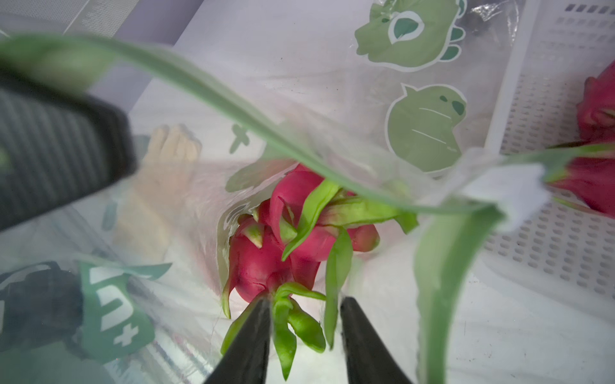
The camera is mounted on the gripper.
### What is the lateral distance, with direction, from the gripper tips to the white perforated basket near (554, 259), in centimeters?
Right by 30.7 cm

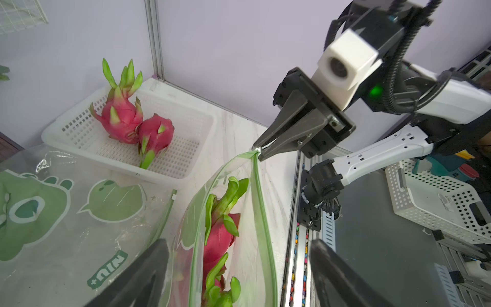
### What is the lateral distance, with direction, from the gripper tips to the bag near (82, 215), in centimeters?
Left by 29.2 cm

